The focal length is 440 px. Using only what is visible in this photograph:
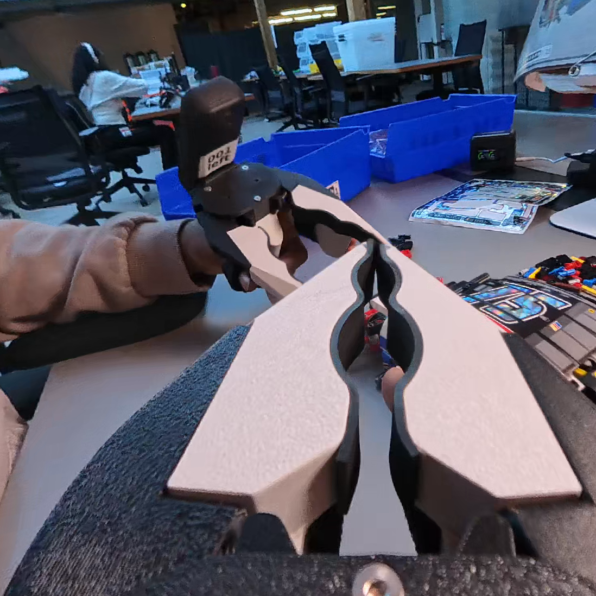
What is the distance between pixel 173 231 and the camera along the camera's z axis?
1.403 feet

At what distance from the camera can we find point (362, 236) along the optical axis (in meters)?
0.360

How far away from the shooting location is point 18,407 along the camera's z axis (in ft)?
1.436

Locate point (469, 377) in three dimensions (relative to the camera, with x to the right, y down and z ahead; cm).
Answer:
(3.3, 1.5, 7.9)

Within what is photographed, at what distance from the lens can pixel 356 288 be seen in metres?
0.109

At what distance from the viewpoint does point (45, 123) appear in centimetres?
283.9

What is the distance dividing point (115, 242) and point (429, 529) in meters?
0.369

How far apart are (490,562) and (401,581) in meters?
0.011

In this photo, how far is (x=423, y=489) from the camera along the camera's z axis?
7.1cm

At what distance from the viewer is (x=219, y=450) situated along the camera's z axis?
0.074 metres

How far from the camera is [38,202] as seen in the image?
10.151 ft

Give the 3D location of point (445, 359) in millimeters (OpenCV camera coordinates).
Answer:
(31, 12, 84)

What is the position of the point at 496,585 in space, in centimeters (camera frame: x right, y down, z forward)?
(2.3, 3.3, 4.7)

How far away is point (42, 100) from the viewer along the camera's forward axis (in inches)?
108.06
